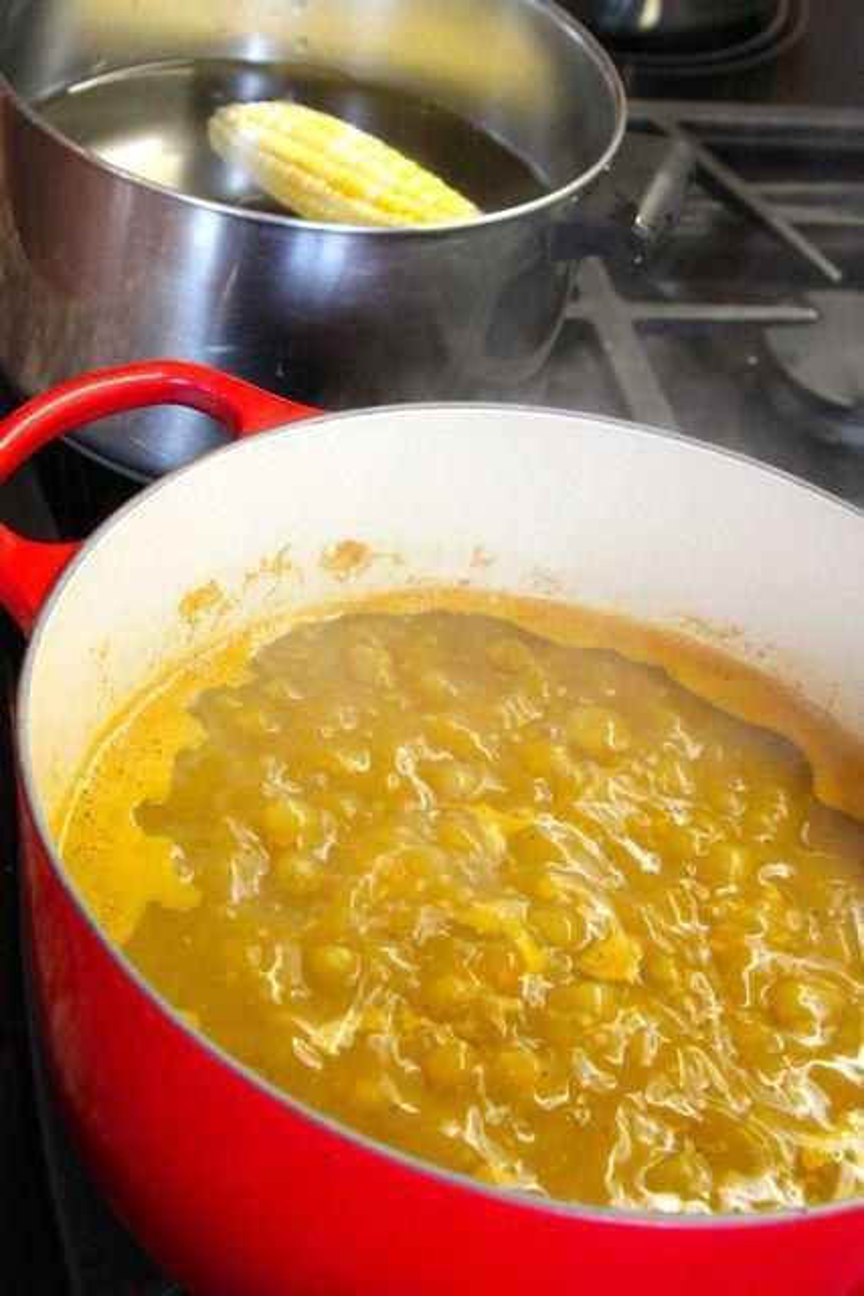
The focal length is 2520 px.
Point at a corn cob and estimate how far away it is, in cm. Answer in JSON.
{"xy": [330, 167], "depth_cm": 118.8}
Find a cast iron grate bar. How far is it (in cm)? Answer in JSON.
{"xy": [652, 316], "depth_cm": 128.5}
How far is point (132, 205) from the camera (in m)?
1.051
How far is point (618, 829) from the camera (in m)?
0.997
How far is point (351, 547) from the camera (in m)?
1.073
